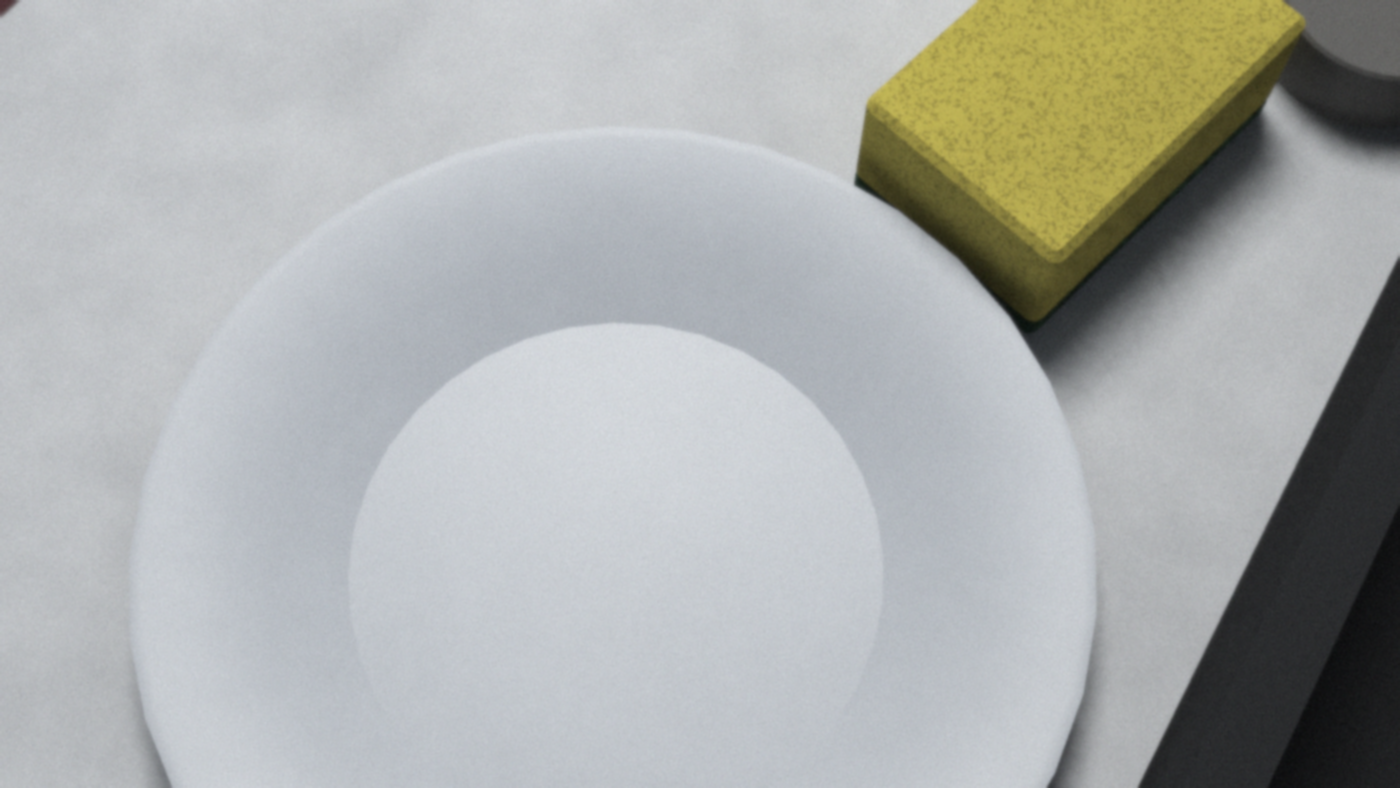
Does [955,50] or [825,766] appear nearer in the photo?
[825,766]

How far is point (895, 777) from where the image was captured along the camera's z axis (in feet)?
1.364

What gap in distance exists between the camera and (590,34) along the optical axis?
500mm

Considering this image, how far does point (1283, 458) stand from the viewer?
0.456 meters

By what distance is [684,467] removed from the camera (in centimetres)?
45.0

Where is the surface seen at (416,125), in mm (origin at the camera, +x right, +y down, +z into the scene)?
(-71, -67, 490)

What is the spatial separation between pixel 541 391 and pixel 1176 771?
16.9 centimetres

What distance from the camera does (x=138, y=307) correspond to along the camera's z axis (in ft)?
1.541

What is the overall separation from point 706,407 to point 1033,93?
0.340ft

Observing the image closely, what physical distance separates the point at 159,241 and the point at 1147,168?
9.23 inches

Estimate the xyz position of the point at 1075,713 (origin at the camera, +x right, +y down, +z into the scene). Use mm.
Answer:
(79, 67, 413)

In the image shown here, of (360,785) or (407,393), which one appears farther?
(407,393)

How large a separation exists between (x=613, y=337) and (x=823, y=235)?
0.055 meters

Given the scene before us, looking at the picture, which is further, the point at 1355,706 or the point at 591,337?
the point at 591,337

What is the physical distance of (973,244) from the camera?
0.455m

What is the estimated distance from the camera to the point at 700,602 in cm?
43.7

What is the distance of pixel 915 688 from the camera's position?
1.396 feet
